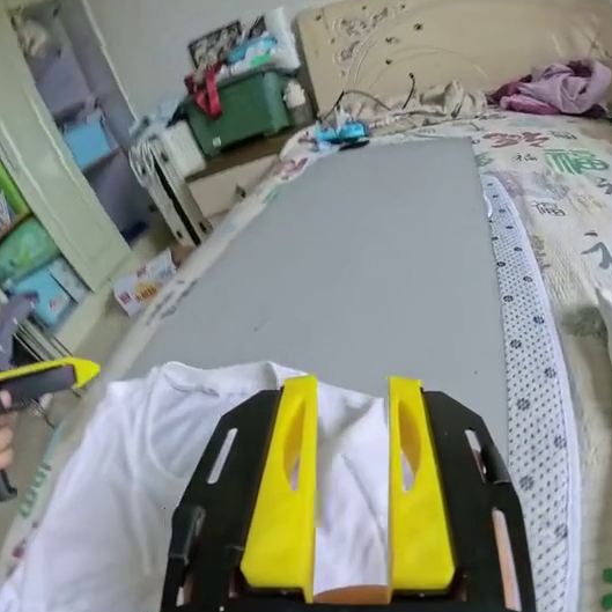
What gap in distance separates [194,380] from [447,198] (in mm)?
443

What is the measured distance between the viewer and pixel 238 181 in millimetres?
1341

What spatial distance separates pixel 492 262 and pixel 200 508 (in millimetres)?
359

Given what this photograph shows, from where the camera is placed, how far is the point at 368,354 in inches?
10.74

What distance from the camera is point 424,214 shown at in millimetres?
451

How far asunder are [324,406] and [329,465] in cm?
5.9

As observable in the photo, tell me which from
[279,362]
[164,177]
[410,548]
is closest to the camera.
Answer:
[410,548]

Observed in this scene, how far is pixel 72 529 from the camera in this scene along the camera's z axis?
224mm

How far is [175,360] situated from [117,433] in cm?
10.7

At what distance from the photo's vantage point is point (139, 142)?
139.1 centimetres

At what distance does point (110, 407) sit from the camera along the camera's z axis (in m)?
0.334

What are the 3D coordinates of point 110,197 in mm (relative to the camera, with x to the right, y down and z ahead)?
(-1376, -822, 2096)

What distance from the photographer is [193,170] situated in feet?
4.999

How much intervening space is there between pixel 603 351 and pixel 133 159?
182.0 centimetres

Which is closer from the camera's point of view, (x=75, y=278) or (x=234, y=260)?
(x=234, y=260)

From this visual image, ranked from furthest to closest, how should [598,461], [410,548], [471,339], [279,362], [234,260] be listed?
[234,260], [279,362], [471,339], [598,461], [410,548]

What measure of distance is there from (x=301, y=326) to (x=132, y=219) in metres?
2.511

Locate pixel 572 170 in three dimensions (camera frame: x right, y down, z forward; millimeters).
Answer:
(511, -311, 502)

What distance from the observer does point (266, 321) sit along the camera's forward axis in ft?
1.187

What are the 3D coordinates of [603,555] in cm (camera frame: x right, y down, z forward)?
(17.3, 13.5, 9.6)

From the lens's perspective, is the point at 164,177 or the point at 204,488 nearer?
the point at 204,488

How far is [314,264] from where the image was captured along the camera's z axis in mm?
428

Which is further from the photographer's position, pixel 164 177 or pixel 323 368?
pixel 164 177
